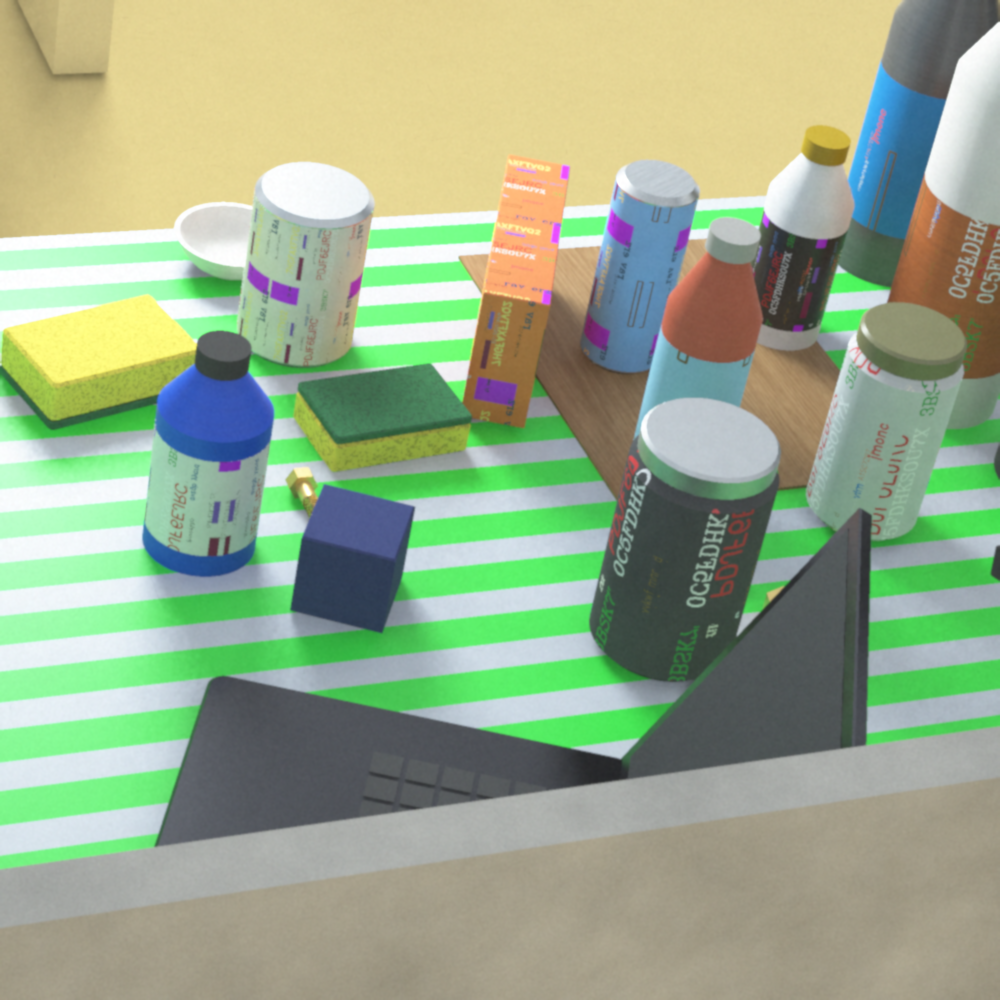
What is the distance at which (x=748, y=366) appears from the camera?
1651mm

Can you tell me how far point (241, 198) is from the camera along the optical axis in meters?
3.146

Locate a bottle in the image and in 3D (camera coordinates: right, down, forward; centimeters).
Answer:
(802, 240), at (19.6, -16.8, 180.8)

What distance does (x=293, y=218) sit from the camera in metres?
1.686

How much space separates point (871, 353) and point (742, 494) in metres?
0.187

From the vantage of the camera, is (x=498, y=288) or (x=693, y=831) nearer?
(x=693, y=831)

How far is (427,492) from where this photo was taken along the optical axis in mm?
1670

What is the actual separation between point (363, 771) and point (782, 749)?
0.827 ft

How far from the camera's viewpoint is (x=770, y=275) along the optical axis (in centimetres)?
183.1

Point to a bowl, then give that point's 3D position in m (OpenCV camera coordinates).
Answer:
(216, 238), at (-0.188, -0.173, 1.845)

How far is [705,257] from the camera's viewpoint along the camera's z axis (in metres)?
1.621

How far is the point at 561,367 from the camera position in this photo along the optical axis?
1.797 m

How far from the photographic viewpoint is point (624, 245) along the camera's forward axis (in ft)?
5.728

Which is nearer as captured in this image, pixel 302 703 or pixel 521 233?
pixel 302 703

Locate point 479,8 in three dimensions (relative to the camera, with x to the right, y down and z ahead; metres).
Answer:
(-0.027, -0.638, 3.621)

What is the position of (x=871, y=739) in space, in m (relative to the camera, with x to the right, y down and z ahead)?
(0.207, 0.133, 1.555)

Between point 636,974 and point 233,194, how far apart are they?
2424 millimetres

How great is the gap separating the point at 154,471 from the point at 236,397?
7.0 centimetres

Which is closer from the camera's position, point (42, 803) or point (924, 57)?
point (42, 803)
